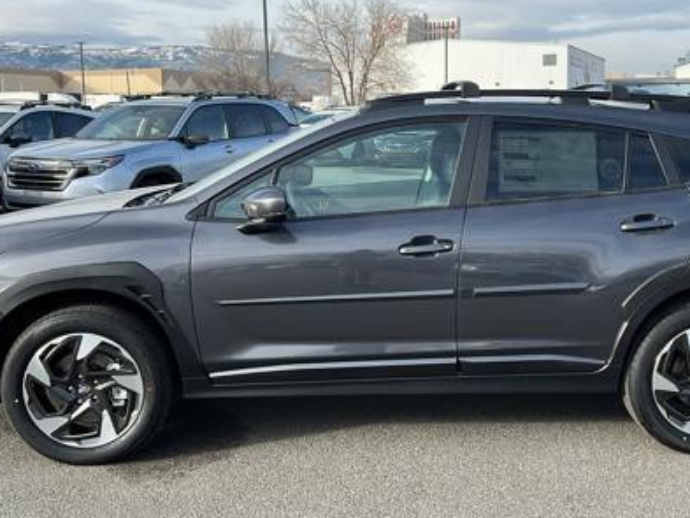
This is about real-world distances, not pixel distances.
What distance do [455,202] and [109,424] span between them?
191 centimetres

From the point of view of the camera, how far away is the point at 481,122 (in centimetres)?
424

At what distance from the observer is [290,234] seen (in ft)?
13.4

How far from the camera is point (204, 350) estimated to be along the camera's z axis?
13.6 feet

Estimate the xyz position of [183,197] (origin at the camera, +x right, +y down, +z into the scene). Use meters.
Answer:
(-0.77, -0.29, 4.28)

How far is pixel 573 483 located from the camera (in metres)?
3.89

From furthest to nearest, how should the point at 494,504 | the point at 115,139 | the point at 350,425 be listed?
the point at 115,139
the point at 350,425
the point at 494,504

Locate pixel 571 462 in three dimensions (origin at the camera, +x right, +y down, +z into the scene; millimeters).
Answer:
(1059, 952, 4114)

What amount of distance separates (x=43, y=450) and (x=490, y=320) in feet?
7.08

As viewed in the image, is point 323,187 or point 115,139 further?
point 115,139

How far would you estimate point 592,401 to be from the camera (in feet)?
16.2

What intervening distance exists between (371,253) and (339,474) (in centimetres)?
101

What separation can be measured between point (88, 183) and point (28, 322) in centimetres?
601

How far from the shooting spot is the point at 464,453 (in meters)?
4.23

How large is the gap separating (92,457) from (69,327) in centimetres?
62

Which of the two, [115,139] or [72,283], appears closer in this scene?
[72,283]

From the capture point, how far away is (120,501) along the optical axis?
12.6ft

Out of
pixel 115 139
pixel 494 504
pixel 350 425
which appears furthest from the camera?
pixel 115 139

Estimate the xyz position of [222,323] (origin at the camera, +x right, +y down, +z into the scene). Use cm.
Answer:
(-56, 30, 411)

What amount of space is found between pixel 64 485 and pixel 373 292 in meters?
1.61

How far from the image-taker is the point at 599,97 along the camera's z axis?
4.61 meters

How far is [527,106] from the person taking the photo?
14.1ft
